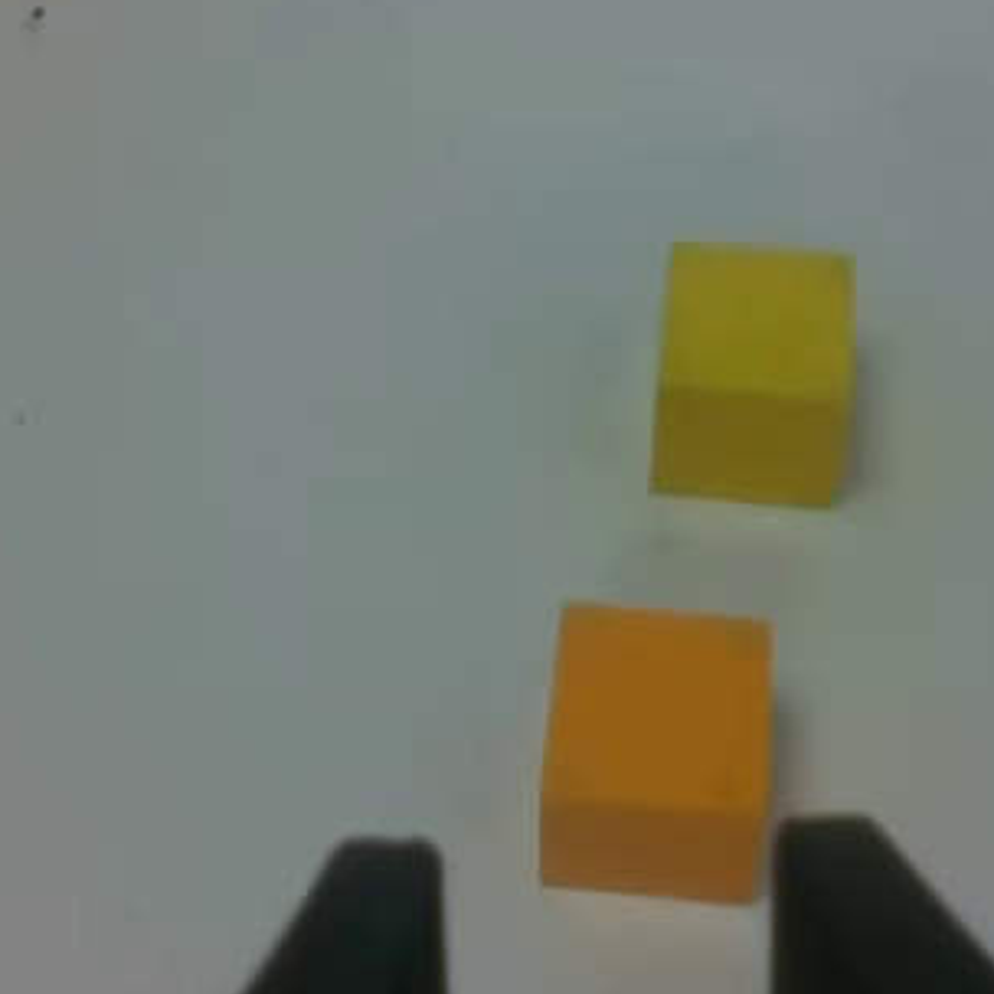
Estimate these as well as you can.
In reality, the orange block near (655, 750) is 4.1 centimetres wide.
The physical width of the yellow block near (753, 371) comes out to 4.1 centimetres.
